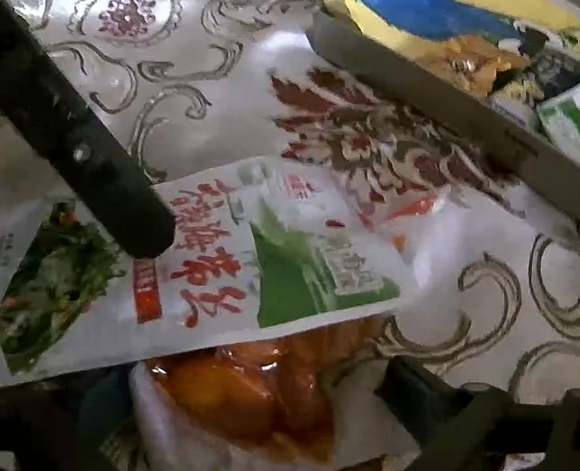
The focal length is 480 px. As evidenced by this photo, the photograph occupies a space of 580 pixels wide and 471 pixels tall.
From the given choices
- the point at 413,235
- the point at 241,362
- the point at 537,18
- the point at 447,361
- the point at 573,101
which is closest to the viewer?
the point at 241,362

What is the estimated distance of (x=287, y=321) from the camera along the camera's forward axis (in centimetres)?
13.2

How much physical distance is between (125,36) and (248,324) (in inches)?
10.14

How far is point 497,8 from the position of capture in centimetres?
38.7

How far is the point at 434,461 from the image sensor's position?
0.211ft

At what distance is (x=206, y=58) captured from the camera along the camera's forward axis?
294 mm

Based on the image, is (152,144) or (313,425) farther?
(152,144)

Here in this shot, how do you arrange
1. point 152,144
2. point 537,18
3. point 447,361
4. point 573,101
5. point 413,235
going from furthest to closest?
point 537,18
point 573,101
point 152,144
point 413,235
point 447,361

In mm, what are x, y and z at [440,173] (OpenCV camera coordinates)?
(77, -32, 236)

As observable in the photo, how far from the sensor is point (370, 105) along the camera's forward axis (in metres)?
0.294

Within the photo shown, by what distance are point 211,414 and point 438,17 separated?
36.9cm

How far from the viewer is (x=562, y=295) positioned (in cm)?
19.0

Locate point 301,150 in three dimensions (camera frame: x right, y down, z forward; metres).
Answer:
(0.006, -0.043, 0.238)

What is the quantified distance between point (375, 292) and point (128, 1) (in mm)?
283

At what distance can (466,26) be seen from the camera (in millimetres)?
365

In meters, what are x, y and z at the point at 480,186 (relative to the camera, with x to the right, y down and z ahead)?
(0.105, -0.027, 0.250)

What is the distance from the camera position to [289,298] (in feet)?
0.458

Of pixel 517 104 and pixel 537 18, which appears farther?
pixel 537 18

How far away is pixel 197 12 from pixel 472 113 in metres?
0.209

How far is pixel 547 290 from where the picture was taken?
193 millimetres

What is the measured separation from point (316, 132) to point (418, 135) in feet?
0.214

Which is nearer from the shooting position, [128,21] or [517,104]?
[517,104]

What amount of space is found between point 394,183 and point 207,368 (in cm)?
13.7
